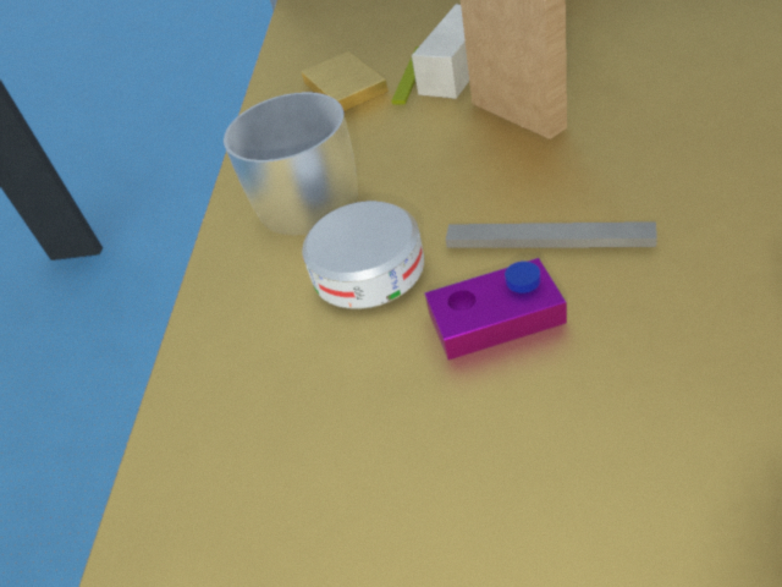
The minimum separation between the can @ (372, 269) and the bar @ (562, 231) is 18 mm.
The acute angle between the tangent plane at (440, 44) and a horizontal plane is 0°.
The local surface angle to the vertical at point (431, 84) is 0°.
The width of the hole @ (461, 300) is 19 mm.
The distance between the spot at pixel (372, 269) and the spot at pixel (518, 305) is 101 mm.
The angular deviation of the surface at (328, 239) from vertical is 90°.
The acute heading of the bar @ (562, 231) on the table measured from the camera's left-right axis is 11°.
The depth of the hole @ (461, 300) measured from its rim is 7 mm.
